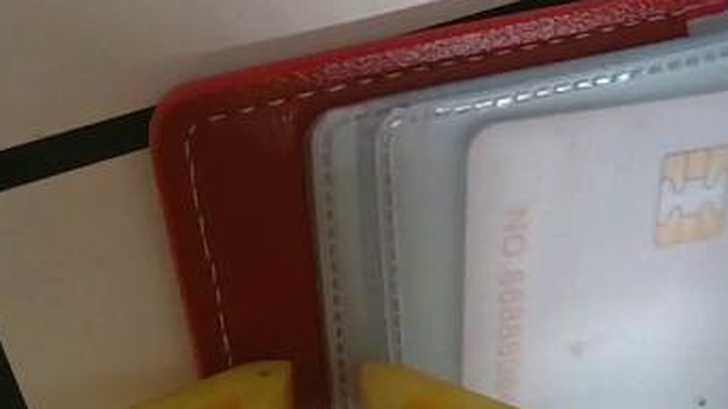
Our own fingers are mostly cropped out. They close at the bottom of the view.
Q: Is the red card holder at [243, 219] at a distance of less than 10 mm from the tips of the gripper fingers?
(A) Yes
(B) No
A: B
